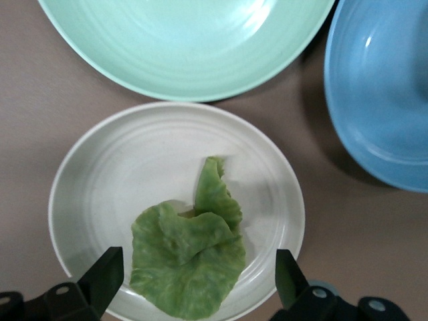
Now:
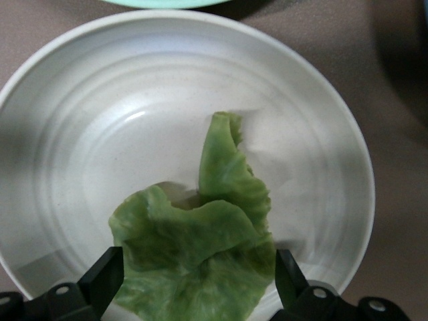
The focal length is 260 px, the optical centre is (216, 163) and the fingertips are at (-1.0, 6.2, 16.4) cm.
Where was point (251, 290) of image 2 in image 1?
[228, 278]
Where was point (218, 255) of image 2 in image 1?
[206, 250]
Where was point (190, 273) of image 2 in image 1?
[187, 263]
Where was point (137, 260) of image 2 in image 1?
[150, 254]
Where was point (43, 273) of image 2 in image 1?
[81, 264]
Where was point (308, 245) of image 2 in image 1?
[266, 243]
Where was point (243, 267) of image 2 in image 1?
[223, 259]
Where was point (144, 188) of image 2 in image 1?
[157, 203]
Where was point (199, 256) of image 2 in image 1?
[193, 251]
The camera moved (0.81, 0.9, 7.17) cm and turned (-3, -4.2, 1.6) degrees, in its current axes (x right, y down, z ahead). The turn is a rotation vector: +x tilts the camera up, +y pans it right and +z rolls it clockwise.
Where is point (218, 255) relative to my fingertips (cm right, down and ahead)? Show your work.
Match in image 1: (206, 250)
Lens distortion: small
Corrected for the turn = (206, 250) rotated by (3, 4.2, -1.6) degrees = (227, 235)
Disparity in y = 235 - 255 = -20 px
Pixels from centre = 235 - 163 = 72 px
Depth = (focal length · move down - pixels from centre · move ahead) / disparity = (260 · 0.9 - 72 · 7.17) / (-20) = (234 - 516.24) / (-20) = -282.24 / (-20) = 14.1 cm
Right of the camera = (x - centre x) · depth / focal length = (218 - 216) · 14.1 / 260 = 0.1 cm
Down from the camera = (y - centre y) · depth / focal length = (255 - 163) · 14.1 / 260 = 5.0 cm
From the fingertips = (right, down, depth) - fingertips = (0.1, 5.0, 14.1) - (-1.0, 6.2, 16.4) = (1.1, -1.2, -2.3) cm
If I closed now, would that point be between the fingertips? maybe
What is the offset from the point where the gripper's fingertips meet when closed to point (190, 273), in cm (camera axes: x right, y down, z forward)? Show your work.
Match in image 1: (187, 263)
Lens distortion: small
Corrected for the turn = (187, 263) rotated by (3, 4.2, -1.6) degrees = (209, 248)
Disparity in y = 248 - 273 = -25 px
Pixels from centre = 248 - 163 = 85 px
Depth = (focal length · move down - pixels from centre · move ahead) / disparity = (260 · 0.9 - 85 · 7.17) / (-25) = (234 - 609.45) / (-25) = -375.45 / (-25) = 15.0 cm
Right of the camera = (x - centre x) · depth / focal length = (190 - 216) · 15.0 / 260 = -1.5 cm
Down from the camera = (y - centre y) · depth / focal length = (273 - 163) · 15.0 / 260 = 6.3 cm
From the fingertips = (right, down, depth) - fingertips = (-1.5, 6.3, 15.0) - (-1.0, 6.2, 16.4) = (-0.5, 0.1, -1.4) cm
If I closed now, would that point be between the fingertips? yes
